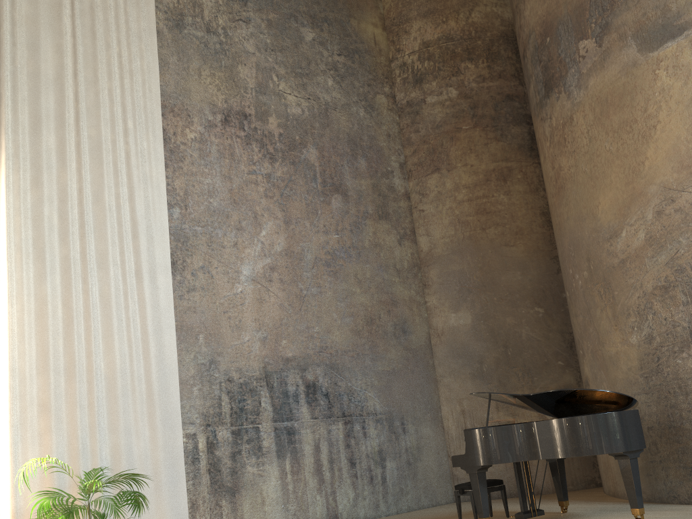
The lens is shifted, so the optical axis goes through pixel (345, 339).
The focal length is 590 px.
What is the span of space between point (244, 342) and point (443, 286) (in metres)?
3.33

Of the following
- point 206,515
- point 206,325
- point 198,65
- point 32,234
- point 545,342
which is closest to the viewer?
point 32,234

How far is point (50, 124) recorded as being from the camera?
6.15 metres

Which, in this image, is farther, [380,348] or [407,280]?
[407,280]

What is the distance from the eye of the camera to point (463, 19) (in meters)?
9.48

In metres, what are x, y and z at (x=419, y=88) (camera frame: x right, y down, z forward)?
(1.18, -4.00, 9.44)

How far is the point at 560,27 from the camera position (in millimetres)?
7067

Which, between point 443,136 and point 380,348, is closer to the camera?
point 380,348

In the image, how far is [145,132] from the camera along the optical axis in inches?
266

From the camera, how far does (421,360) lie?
8.65 metres

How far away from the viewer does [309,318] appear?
7684mm

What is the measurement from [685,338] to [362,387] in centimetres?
382

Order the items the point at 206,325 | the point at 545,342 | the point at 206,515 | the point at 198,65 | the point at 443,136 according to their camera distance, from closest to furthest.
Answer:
the point at 206,515 → the point at 206,325 → the point at 198,65 → the point at 545,342 → the point at 443,136

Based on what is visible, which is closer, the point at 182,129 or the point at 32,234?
the point at 32,234

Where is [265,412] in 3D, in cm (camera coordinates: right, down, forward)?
(-95, 86, 702)

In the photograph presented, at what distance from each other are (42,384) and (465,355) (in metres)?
5.50

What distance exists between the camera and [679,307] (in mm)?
5750

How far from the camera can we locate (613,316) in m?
6.52

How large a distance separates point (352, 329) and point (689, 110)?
4.48 metres

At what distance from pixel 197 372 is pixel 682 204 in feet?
17.3

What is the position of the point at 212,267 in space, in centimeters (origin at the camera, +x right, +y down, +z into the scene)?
(-158, -86, 704)

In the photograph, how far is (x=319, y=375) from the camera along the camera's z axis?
7573 mm

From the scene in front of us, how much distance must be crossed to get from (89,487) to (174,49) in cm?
548
